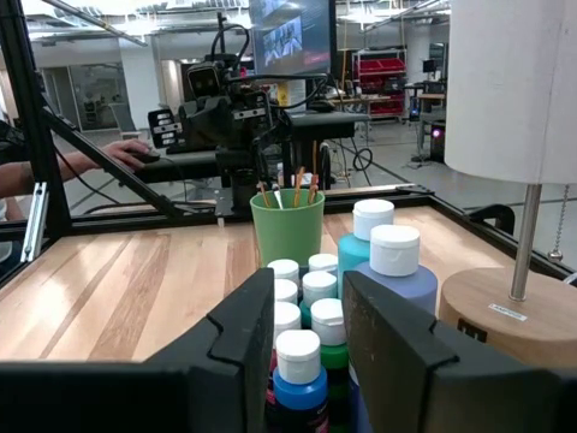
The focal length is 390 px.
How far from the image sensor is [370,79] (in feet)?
16.762

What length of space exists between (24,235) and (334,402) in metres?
0.696

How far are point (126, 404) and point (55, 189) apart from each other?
2.581 ft

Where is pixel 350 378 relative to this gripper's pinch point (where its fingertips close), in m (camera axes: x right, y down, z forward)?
(0.036, 0.092, 0.158)

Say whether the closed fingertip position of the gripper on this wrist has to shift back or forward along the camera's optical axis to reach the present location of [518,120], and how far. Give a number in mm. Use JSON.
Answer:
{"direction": "forward", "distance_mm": 185}

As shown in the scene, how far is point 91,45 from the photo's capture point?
4.404m

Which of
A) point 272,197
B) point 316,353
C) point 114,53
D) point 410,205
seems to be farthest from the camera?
point 114,53

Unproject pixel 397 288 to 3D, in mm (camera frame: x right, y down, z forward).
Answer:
(59, 39, 213)

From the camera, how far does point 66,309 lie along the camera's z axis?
472mm

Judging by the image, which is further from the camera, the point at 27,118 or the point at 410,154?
the point at 410,154

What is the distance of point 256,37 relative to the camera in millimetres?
1454

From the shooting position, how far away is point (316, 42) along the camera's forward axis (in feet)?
3.459

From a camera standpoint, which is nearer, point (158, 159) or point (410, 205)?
point (410, 205)

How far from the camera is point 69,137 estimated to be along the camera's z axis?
68.9 centimetres

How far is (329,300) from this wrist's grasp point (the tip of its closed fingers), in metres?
0.170

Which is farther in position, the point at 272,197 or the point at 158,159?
the point at 158,159

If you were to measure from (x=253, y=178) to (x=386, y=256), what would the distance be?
553mm

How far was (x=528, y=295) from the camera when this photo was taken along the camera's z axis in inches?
15.72

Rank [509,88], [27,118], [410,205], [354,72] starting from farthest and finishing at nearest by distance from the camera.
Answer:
[354,72], [410,205], [27,118], [509,88]

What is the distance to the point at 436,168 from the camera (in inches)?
159.39

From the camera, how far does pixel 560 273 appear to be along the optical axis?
0.476 meters

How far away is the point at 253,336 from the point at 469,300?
38.5 centimetres

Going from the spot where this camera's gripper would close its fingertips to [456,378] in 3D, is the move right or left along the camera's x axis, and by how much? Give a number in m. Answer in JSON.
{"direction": "right", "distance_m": 0.017}

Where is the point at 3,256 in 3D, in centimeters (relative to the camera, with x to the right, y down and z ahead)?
(-63.3, 8.9, 83.0)

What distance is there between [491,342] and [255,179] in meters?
0.502

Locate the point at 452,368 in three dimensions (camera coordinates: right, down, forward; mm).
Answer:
(24, 22, 58)

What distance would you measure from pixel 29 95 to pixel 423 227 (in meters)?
0.727
